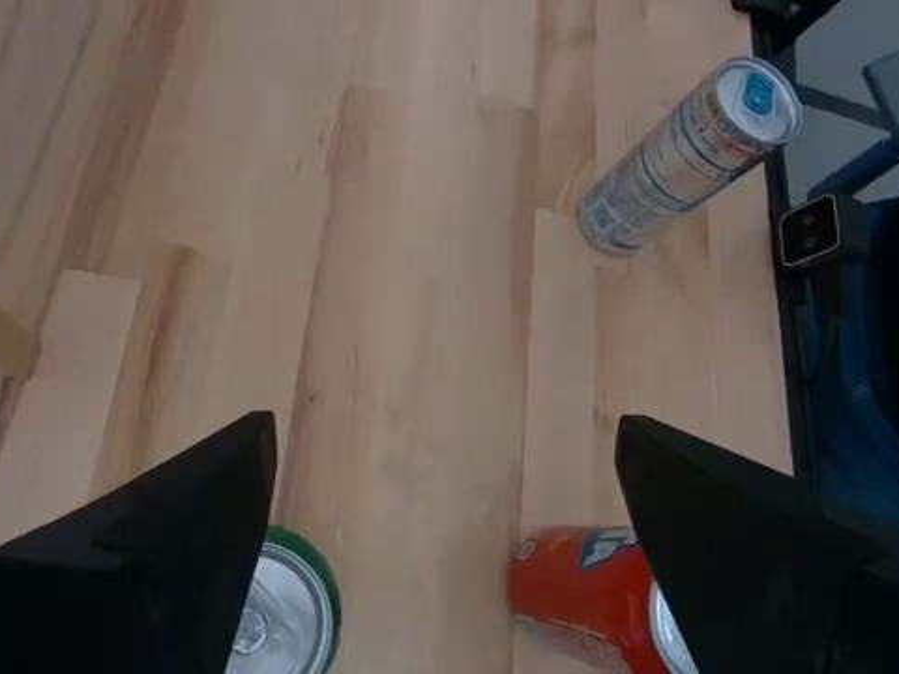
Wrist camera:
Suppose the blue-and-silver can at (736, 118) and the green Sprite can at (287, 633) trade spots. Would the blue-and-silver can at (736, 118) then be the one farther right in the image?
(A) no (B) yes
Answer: A
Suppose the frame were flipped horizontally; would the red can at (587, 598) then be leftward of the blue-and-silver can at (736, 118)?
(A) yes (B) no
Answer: B
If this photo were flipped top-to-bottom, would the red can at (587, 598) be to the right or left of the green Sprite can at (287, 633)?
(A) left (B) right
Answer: B
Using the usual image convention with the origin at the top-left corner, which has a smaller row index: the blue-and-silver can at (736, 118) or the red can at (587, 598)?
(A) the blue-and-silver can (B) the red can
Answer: A
